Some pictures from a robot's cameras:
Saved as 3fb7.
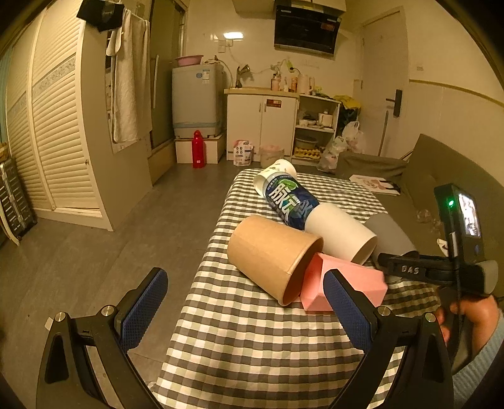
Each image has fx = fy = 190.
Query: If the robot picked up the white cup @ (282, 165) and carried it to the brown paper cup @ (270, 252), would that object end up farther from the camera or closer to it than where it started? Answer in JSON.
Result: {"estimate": "closer"}
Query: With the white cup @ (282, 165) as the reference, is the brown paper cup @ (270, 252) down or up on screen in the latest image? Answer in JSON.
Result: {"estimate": "down"}
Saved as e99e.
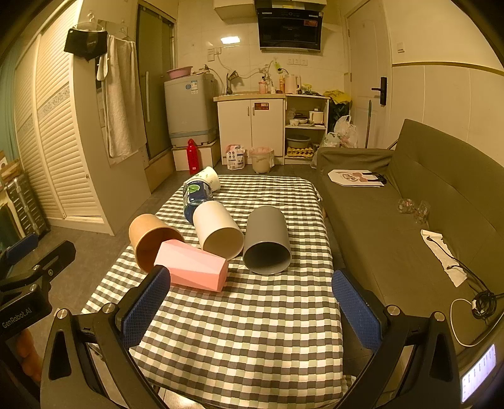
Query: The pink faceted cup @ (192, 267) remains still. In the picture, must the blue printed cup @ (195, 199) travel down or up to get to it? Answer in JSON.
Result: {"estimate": "down"}
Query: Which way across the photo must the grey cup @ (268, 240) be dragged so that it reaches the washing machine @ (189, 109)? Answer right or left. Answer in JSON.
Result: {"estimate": "left"}
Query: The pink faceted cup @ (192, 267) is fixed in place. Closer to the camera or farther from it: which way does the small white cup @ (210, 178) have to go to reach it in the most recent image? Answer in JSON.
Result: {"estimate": "closer"}
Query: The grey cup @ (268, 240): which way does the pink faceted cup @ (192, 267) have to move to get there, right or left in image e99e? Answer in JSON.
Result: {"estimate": "right"}
